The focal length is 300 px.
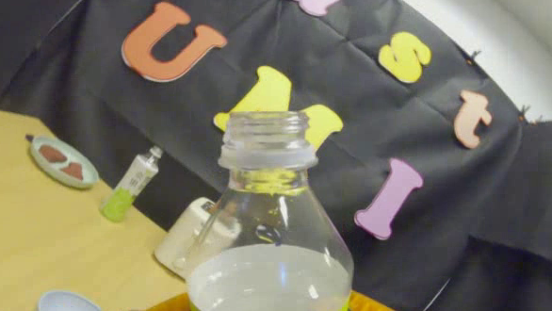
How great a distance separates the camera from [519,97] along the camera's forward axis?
1.098m

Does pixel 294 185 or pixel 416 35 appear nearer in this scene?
pixel 294 185

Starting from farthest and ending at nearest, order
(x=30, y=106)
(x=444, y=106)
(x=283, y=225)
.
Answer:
(x=444, y=106), (x=30, y=106), (x=283, y=225)

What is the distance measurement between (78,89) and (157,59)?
288 mm

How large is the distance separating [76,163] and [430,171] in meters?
1.128

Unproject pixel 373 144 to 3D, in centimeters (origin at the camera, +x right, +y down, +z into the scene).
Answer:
(32.9, -4.4, 99.2)

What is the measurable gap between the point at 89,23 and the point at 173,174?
701mm

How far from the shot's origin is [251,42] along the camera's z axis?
95.7 cm

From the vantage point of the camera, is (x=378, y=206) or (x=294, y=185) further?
(x=378, y=206)

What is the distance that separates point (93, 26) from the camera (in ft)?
2.697

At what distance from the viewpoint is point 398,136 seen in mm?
994

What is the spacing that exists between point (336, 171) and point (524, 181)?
793 mm

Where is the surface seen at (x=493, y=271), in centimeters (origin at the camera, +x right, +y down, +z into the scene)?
(76.3, 45.3, 77.9)

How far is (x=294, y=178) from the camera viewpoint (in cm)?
10.0

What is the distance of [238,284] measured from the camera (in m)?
0.087

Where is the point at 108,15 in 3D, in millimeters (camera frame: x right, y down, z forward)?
(-587, -578, 842)

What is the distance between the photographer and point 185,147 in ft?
2.910

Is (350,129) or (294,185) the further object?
(350,129)

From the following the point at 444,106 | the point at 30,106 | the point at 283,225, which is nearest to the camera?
the point at 283,225

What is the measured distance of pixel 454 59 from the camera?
3.432ft

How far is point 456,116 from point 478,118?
0.125 metres

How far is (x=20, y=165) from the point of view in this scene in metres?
0.478

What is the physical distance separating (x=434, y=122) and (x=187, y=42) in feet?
3.040
